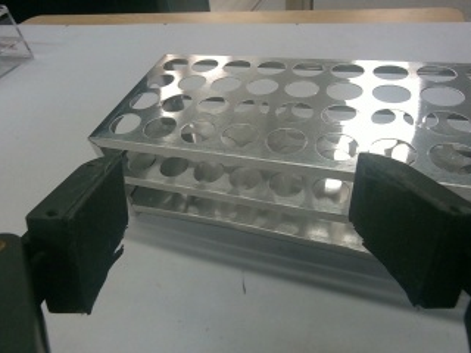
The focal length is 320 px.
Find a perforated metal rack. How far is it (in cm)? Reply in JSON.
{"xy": [243, 130], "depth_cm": 16.7}
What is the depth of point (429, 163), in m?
0.119
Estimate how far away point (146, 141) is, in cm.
17.1
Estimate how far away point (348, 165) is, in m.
0.132
